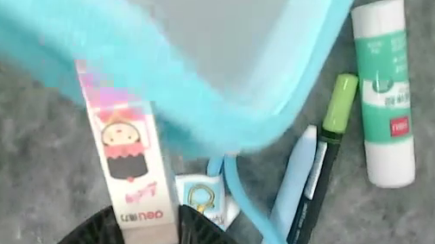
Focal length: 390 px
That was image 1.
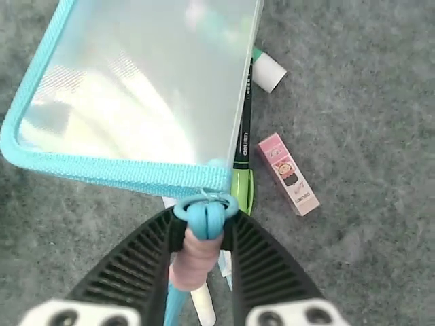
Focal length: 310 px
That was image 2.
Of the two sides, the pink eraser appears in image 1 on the left.
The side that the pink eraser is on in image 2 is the right.
